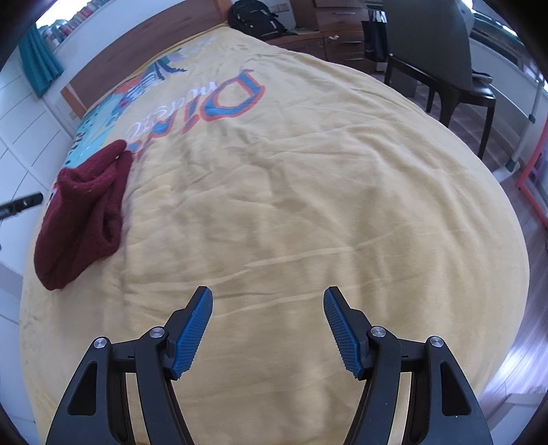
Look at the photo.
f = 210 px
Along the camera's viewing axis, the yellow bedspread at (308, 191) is 0.191 m out.
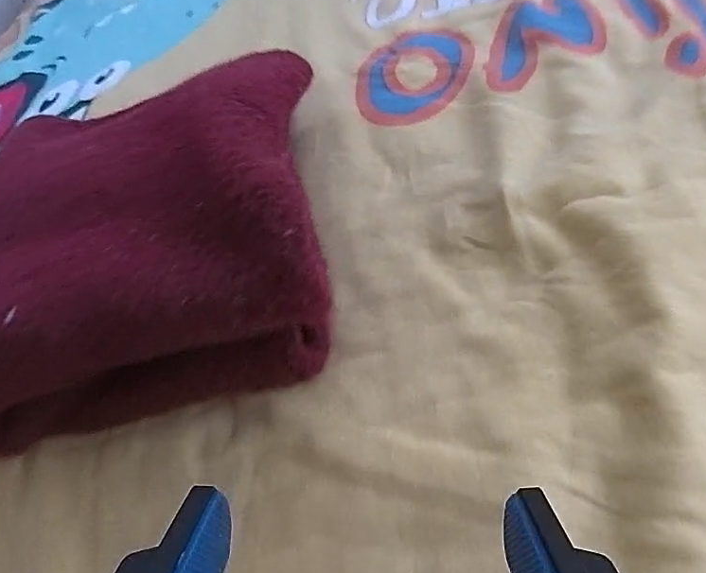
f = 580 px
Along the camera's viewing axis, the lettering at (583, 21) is 0.354 m out.
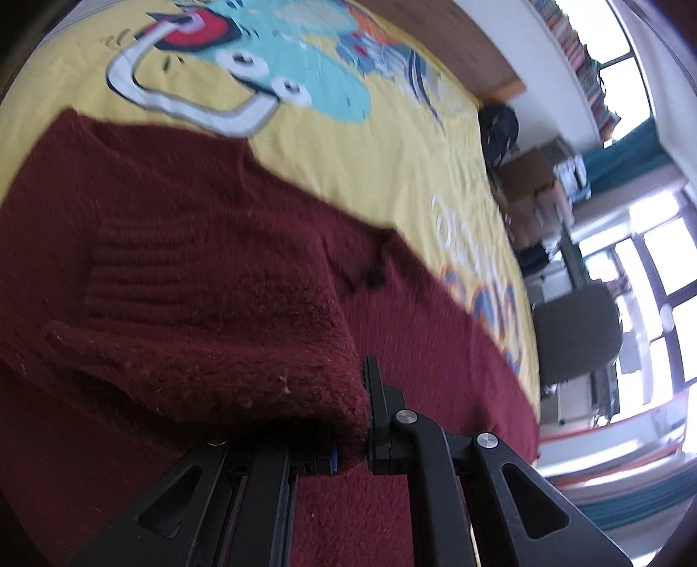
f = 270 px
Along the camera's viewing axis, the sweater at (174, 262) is 0.139 m out.
